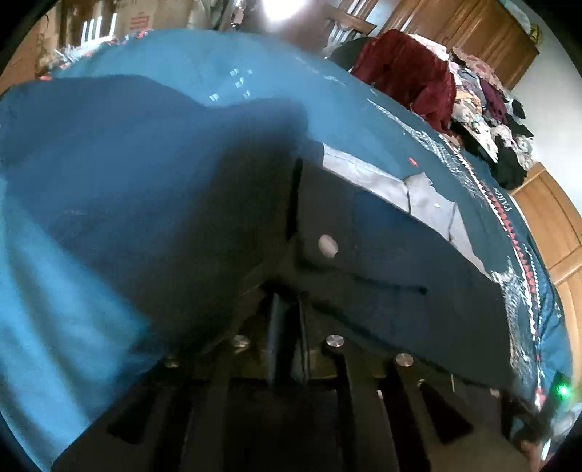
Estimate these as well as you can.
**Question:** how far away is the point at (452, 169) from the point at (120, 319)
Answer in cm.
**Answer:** About 85.8 cm.

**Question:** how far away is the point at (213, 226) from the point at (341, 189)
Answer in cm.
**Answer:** About 12.7 cm.

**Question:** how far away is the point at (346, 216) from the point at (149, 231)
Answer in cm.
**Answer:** About 15.5 cm.

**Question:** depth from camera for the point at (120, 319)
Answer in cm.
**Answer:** About 8.9 cm.

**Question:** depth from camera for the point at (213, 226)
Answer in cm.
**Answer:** About 13.9 cm.

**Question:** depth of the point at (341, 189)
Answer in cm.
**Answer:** About 20.8 cm.

